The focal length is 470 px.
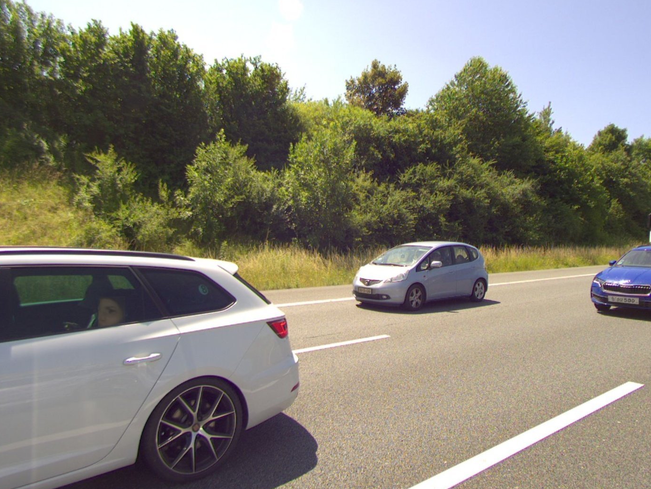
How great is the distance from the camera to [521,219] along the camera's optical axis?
29.3 meters

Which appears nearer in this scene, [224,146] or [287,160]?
[224,146]

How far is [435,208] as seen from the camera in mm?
25185

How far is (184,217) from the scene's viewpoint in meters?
18.1

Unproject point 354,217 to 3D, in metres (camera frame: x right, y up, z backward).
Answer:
(1.35, 1.18, -21.77)

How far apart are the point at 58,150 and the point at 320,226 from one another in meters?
11.3

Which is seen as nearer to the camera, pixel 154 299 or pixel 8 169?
pixel 154 299

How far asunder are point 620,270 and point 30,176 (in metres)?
20.0

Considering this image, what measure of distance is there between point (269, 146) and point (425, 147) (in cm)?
985

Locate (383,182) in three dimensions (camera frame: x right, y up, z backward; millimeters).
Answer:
(3086, 3146, -24638)

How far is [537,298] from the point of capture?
12323 millimetres

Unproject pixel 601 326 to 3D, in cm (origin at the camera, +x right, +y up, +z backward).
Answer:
(490, -141, -822)

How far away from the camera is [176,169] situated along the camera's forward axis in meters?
22.7

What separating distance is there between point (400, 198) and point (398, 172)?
439cm

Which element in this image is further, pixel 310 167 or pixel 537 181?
pixel 537 181

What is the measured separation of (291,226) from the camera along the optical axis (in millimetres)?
21882

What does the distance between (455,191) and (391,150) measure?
4.48m

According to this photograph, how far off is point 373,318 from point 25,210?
13989mm

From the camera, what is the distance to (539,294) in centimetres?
1325

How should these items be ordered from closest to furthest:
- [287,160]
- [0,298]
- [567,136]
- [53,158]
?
[0,298]
[53,158]
[287,160]
[567,136]

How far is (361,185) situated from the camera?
2449 centimetres

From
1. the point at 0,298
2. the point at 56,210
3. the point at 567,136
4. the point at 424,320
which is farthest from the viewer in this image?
the point at 567,136

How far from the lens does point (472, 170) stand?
29369 millimetres
